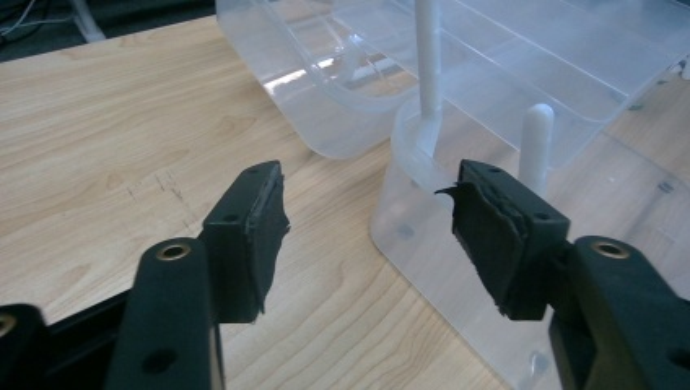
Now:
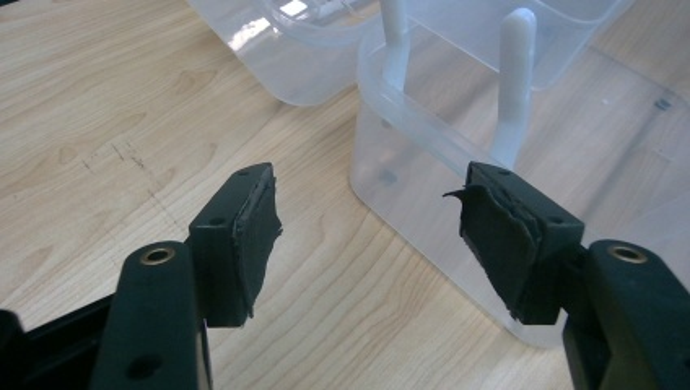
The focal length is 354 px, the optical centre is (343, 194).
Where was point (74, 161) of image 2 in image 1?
[119, 187]
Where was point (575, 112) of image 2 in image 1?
[583, 187]
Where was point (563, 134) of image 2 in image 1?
[572, 205]
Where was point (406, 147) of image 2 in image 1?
[429, 205]
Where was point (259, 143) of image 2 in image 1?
[289, 188]
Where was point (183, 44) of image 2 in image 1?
[228, 92]
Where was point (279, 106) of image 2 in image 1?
[309, 155]
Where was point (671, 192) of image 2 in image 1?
[676, 271]
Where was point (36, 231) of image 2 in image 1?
[78, 248]
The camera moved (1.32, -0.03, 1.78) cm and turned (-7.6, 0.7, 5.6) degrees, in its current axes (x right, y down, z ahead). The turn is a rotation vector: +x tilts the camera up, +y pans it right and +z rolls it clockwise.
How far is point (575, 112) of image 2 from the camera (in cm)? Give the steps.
Match in image 1: (583, 187)
Lens distortion: small
Corrected for the turn = (583, 187) rotated by (7.6, -0.7, -5.6) degrees = (576, 116)
Disparity in y = 116 - 112 = 4 px, too small to triangulate
Depth ≈ 30.4 cm
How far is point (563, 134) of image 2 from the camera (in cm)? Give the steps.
Match in image 1: (572, 205)
Lens distortion: small
Corrected for the turn = (572, 205) rotated by (7.6, -0.7, -5.6) degrees = (566, 136)
Disparity in x = 566 - 563 = 3 px, too small to triangulate
Depth ≈ 29.0 cm
